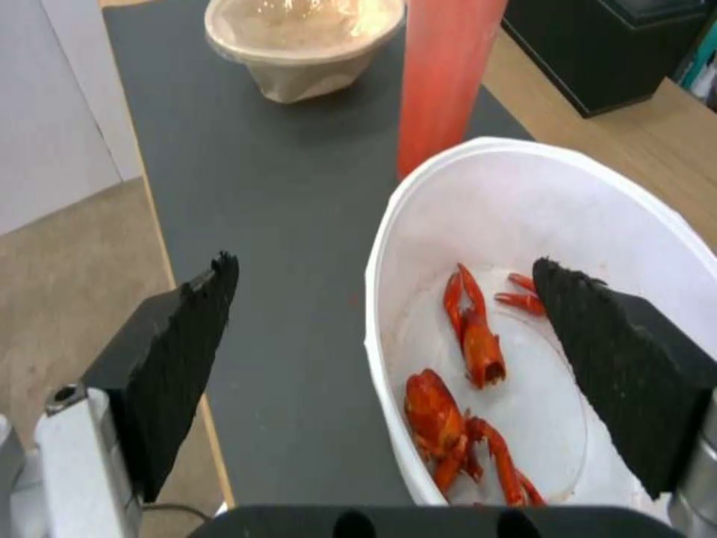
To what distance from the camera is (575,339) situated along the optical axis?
0.106 m

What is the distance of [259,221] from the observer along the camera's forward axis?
33.6cm

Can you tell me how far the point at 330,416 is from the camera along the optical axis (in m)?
0.260

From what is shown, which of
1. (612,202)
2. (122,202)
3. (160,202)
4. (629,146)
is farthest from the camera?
(122,202)

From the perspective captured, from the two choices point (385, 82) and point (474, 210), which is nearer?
point (474, 210)

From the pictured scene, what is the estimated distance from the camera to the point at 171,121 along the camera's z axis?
388 millimetres

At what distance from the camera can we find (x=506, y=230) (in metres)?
0.295

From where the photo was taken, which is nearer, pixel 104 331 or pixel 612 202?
pixel 612 202

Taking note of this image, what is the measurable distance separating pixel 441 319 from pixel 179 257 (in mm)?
228

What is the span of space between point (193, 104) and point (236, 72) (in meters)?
0.063

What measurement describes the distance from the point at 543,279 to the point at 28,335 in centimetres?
137.9

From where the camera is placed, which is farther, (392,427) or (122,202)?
(122,202)

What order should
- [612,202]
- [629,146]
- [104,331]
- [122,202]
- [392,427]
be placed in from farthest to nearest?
1. [122,202]
2. [104,331]
3. [629,146]
4. [612,202]
5. [392,427]

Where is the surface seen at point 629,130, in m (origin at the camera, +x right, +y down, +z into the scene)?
(0.340, -0.132, 0.453)

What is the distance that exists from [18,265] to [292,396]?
1.352m

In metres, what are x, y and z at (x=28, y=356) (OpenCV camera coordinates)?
(-0.935, 0.183, 1.011)

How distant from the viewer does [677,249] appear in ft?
0.783

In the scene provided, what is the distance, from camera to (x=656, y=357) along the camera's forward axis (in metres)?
0.080

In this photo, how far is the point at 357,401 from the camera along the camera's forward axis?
0.267 m

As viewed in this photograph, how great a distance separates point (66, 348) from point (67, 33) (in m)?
0.671

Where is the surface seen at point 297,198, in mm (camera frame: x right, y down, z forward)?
(-61, -52, 353)

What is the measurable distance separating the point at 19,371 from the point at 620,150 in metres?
1.409

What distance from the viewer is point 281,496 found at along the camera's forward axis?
0.234m
